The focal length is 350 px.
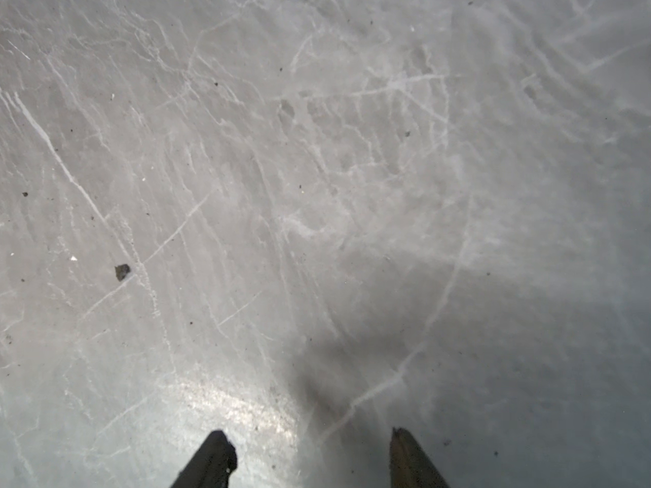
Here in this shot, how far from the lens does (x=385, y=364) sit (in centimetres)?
11.9

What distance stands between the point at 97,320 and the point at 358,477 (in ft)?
0.394

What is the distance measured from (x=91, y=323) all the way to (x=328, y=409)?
0.106 metres

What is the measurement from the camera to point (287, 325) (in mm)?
127

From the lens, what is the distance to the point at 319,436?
12.1 cm

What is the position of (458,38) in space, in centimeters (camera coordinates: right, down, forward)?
(4.6, -6.7, 12.5)

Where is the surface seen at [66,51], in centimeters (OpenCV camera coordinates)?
(-12.3, -8.6, 16.0)

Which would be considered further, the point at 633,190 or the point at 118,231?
the point at 118,231

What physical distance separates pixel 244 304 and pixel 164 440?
60mm

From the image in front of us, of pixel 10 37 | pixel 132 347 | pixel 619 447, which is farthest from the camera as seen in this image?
pixel 10 37

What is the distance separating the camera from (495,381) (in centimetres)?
11.2

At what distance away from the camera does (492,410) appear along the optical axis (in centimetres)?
11.1

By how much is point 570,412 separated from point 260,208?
0.118 m

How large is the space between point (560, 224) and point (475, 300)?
0.034 m

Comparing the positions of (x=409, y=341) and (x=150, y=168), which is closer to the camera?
(x=409, y=341)

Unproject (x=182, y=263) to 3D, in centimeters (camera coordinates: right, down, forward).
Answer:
(-5.8, 0.7, 13.7)

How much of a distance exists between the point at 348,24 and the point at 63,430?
0.195m

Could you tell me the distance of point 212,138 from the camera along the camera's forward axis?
0.140 m

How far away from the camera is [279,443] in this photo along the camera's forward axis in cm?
12.3

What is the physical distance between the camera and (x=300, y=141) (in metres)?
0.132

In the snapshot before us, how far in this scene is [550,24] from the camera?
0.391ft

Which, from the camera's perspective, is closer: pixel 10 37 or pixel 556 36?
pixel 556 36

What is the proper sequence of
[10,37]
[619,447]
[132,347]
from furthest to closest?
1. [10,37]
2. [132,347]
3. [619,447]
